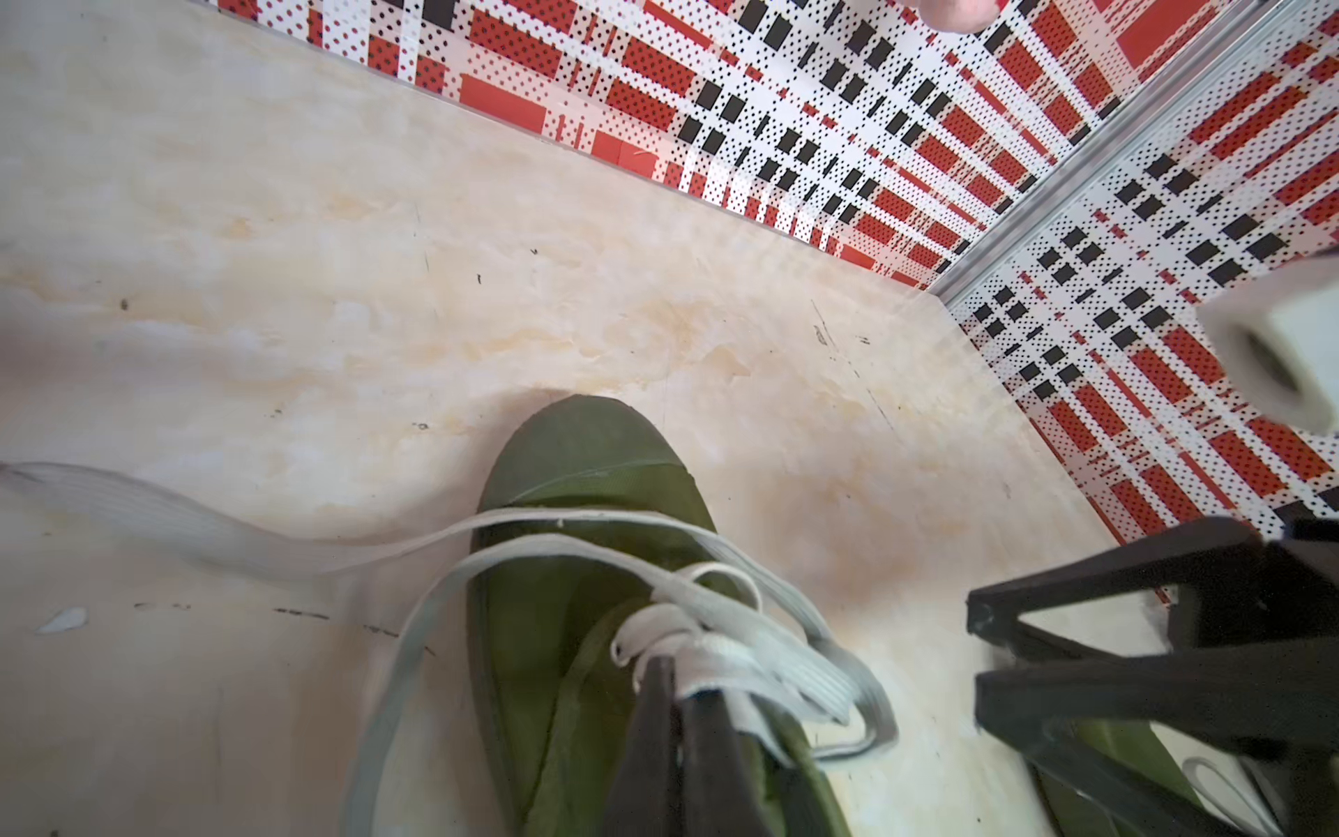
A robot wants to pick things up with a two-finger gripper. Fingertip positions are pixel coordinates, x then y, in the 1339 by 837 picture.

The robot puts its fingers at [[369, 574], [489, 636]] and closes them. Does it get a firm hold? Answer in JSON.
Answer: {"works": true}

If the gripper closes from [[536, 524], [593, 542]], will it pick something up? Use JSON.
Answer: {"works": false, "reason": "misses"}

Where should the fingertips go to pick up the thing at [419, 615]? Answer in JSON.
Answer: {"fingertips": [[385, 600], [461, 630]]}

